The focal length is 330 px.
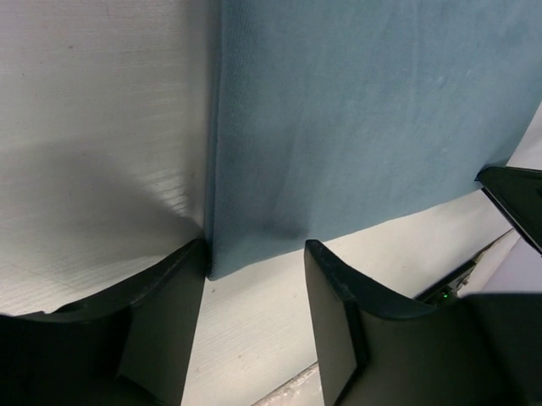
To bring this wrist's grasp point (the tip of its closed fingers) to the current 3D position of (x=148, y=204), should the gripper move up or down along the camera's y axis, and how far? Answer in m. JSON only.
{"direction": "up", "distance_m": 0.018}

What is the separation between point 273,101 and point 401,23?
0.062m

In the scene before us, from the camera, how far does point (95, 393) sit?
6.1 centimetres

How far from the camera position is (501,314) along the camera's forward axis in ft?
0.103

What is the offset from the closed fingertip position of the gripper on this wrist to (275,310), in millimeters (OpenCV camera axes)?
(11, 54, 78)

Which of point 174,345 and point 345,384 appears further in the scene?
point 174,345

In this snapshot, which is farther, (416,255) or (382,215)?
(416,255)

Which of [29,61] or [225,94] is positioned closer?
[29,61]

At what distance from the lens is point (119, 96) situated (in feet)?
0.306

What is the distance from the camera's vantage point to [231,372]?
0.796 ft

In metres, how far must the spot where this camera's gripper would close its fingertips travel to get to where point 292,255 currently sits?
0.055

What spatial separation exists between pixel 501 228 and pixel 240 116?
0.544 meters

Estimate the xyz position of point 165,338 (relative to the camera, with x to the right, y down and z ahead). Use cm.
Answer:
(-2.8, 3.6, 9.2)

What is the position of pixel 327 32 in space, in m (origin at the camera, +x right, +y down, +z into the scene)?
(0.020, -0.059, 0.109)

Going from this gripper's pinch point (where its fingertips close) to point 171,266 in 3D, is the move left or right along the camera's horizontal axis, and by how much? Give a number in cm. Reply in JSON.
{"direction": "left", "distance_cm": 2.5}

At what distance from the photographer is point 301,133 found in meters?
0.129

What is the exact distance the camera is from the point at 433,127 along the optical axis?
17.8cm

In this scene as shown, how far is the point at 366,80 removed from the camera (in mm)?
132

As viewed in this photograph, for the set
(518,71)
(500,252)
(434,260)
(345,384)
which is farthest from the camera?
(500,252)

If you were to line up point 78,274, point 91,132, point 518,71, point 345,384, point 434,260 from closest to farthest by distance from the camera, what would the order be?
point 345,384
point 91,132
point 78,274
point 518,71
point 434,260

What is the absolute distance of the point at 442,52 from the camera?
0.486 feet

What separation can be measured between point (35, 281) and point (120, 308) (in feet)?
0.205

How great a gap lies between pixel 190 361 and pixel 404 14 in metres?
0.210

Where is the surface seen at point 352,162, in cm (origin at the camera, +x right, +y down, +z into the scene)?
(4.1, -2.2, 15.7)

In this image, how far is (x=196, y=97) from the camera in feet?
0.349

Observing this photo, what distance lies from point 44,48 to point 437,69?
155 mm

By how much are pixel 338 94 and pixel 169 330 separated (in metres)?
0.103
